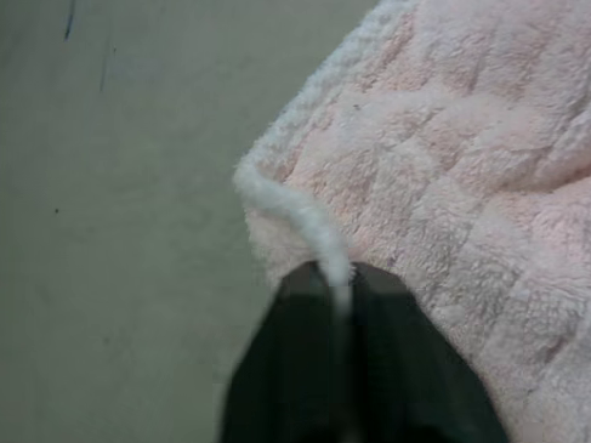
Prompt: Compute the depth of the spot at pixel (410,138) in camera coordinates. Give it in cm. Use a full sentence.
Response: The estimated depth of the spot at pixel (410,138) from the camera is 10.2 centimeters.

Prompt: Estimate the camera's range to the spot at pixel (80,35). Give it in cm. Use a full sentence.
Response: The depth of the spot at pixel (80,35) is 16.1 centimeters.

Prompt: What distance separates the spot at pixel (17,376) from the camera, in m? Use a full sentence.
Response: From the lens, the spot at pixel (17,376) is about 0.137 meters away.

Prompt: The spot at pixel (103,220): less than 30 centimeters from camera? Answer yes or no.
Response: yes

